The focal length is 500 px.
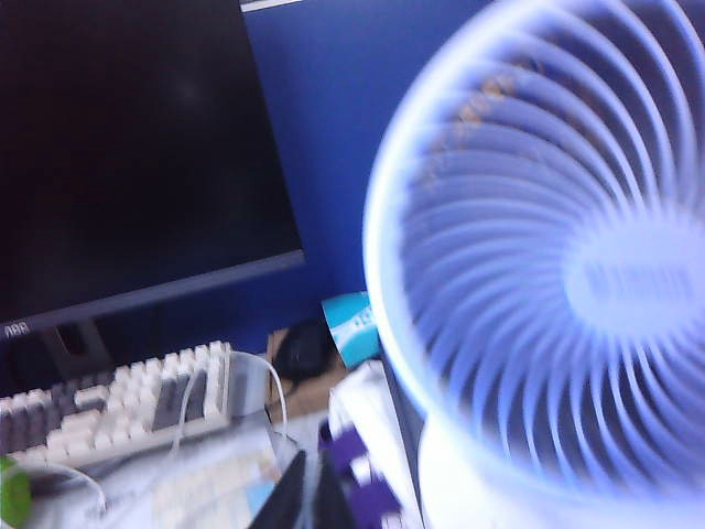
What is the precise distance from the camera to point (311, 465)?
0.09 meters

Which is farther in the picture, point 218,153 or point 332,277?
point 332,277

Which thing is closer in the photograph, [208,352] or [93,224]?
[93,224]

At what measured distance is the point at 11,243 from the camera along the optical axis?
49.4 centimetres

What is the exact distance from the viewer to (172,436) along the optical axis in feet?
1.80

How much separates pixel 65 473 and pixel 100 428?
55 millimetres

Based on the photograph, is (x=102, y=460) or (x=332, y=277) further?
(x=332, y=277)

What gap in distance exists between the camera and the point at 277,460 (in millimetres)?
517

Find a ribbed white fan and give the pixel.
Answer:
(551, 276)

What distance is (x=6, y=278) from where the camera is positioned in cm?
50.4

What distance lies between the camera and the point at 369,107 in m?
0.63

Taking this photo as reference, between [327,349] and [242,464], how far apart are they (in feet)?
0.52

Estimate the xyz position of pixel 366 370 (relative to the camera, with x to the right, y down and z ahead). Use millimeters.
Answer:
(8, 111, 517)

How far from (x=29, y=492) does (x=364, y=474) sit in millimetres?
359

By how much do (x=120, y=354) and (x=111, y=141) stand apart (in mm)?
324

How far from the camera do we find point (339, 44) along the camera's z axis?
1.948 feet

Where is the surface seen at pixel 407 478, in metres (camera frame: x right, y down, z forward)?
(0.038, 0.169, 0.393)

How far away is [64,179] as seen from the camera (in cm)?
48.3
